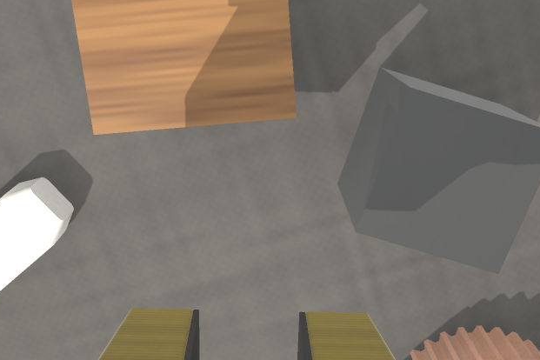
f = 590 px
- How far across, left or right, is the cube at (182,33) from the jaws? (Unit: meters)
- Left by 0.012m
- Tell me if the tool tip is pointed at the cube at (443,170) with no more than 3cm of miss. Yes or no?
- No
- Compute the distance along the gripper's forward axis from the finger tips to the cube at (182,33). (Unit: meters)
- ~0.023m
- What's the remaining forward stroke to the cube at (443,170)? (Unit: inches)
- ~1.1in
